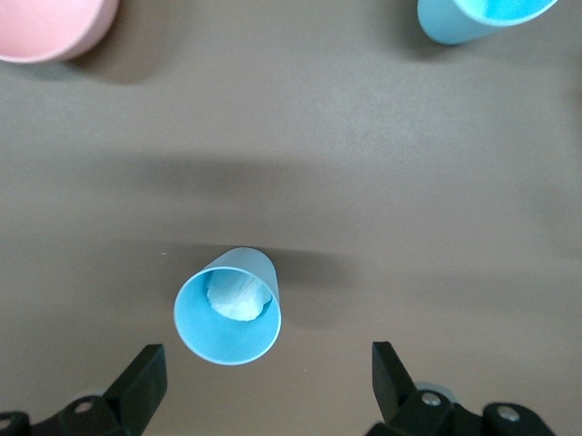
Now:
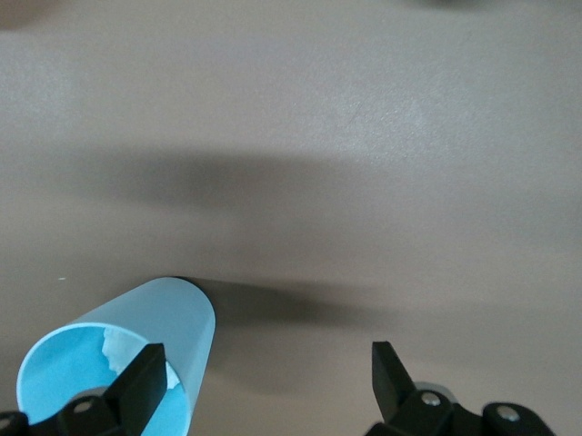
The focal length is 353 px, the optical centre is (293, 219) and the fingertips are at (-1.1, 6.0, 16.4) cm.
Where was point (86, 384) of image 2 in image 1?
[201, 317]
